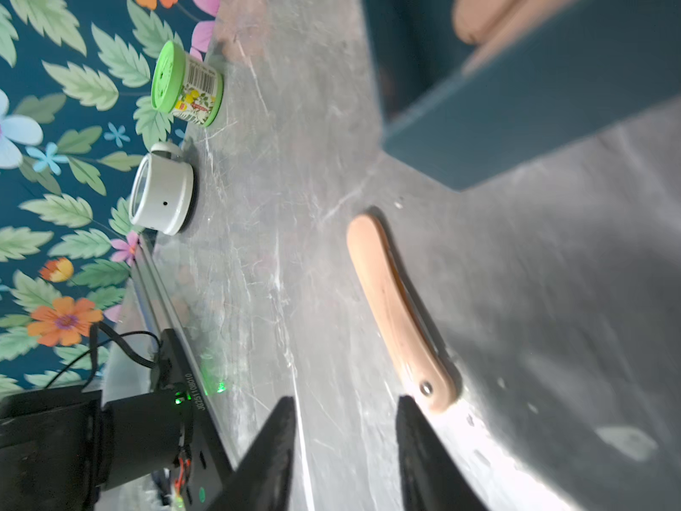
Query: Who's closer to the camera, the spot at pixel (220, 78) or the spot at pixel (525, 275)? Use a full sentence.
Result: For the spot at pixel (220, 78) versus the spot at pixel (525, 275), closer to the camera is the spot at pixel (525, 275).
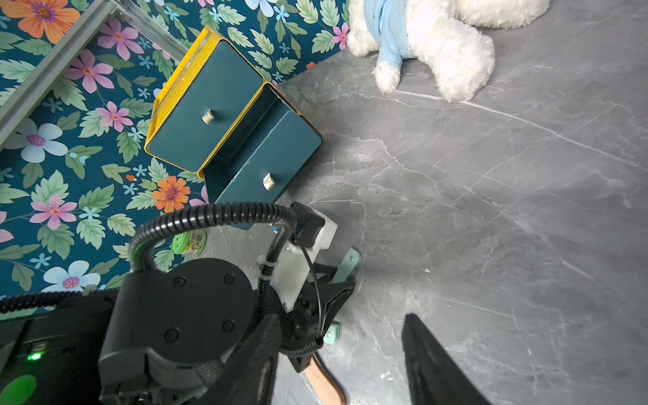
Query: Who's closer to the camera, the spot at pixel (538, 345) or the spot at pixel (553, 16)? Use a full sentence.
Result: For the spot at pixel (538, 345) versus the spot at pixel (553, 16), closer to the camera is the spot at pixel (538, 345).
